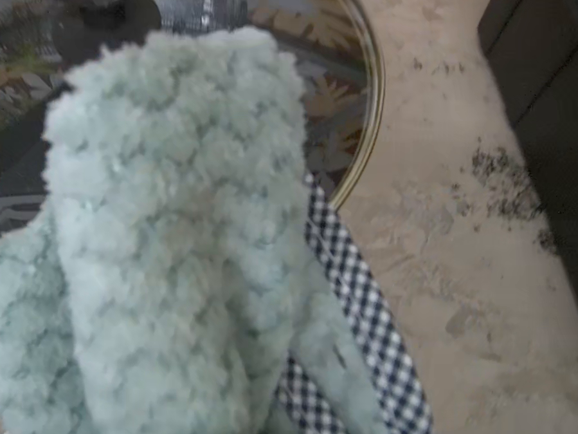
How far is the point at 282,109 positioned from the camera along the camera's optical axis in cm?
7.9

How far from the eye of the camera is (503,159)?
1.185 feet

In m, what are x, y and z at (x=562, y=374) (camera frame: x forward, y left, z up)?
(0.295, -0.147, -0.082)

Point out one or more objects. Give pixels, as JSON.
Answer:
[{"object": "pale teal cloth", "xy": [171, 248]}]

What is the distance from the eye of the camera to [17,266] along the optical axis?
7.3 cm

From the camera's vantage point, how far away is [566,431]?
28.1 cm

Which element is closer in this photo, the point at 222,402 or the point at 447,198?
the point at 222,402

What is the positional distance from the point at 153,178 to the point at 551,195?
1.076ft

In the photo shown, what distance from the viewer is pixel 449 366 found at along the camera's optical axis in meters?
0.285

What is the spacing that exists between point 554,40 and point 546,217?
10.7 centimetres

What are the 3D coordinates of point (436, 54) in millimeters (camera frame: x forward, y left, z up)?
(407, -119, 130)

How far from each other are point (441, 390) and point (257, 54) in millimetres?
248

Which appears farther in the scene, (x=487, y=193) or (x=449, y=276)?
(x=487, y=193)

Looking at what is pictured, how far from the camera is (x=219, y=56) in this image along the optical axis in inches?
2.86

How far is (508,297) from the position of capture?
31.1cm

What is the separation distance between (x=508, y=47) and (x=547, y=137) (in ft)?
0.267

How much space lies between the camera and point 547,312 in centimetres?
31.1

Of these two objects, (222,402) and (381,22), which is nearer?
(222,402)
